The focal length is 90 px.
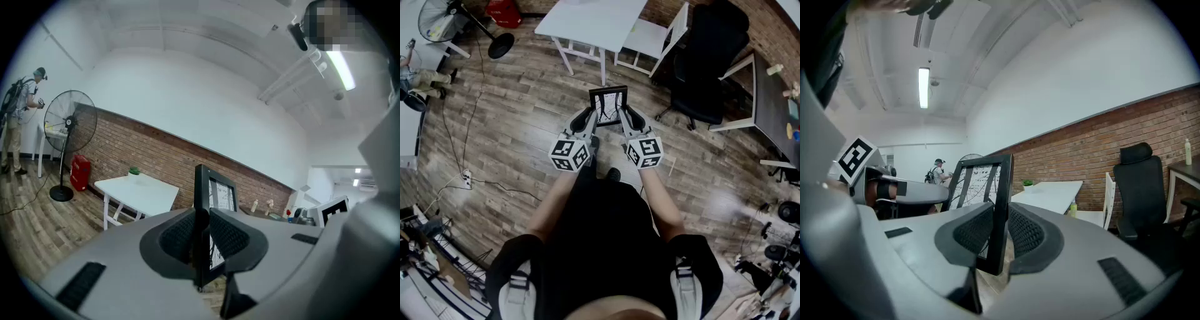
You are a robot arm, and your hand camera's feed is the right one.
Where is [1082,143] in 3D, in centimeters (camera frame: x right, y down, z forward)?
(93.6, -15.8, 88.7)

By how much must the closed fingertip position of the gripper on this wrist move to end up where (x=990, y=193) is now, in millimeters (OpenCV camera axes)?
(-7, -6, 15)

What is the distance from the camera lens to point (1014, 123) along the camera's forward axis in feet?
5.00

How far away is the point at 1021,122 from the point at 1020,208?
147.9 cm

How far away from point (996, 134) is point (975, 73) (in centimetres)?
146.0

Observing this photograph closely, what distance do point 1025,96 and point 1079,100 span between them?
0.78m

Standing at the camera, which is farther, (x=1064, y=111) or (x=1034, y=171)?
(x=1034, y=171)

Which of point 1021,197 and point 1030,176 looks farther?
point 1030,176

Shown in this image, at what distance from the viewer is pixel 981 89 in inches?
85.32

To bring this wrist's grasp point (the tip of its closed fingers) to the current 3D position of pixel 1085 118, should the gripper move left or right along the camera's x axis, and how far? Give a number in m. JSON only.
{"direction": "right", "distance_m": 0.871}

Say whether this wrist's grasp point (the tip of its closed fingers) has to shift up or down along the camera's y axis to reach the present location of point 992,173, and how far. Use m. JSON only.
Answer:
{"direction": "up", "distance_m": 0.030}

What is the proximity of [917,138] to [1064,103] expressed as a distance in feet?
12.18

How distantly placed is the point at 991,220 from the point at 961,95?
3.02 meters

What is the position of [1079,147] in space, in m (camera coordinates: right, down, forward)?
(0.914, -0.110, 0.920)

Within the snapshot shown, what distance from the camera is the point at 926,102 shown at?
1713 millimetres

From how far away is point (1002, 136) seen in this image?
1812mm

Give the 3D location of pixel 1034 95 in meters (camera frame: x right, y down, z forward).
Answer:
(0.472, -0.874, 1.160)

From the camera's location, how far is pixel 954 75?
153.9cm

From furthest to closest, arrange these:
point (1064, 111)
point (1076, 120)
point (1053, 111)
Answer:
1. point (1053, 111)
2. point (1064, 111)
3. point (1076, 120)

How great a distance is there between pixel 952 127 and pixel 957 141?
0.56 metres

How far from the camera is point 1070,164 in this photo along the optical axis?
3.349ft

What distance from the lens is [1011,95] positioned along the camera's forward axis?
151.1 centimetres

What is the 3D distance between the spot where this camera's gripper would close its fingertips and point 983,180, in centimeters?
3.8

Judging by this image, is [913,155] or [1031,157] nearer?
[1031,157]

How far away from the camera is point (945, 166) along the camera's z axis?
285.4 centimetres

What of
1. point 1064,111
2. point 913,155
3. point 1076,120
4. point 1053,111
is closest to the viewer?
point 1076,120

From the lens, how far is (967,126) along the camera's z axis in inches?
131.88
